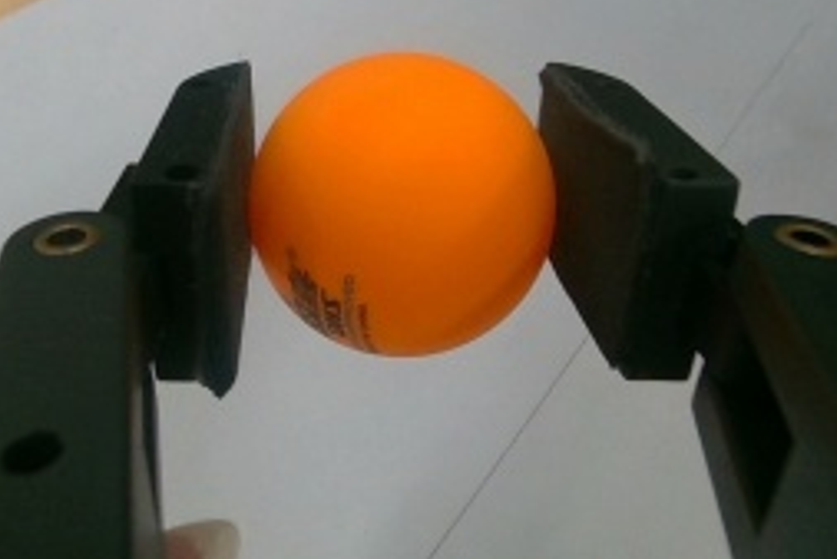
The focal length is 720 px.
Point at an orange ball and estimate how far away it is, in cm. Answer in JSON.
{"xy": [401, 193], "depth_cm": 9.6}
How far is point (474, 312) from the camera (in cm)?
10.1
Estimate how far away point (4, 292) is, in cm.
6.8
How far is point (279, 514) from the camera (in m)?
0.219
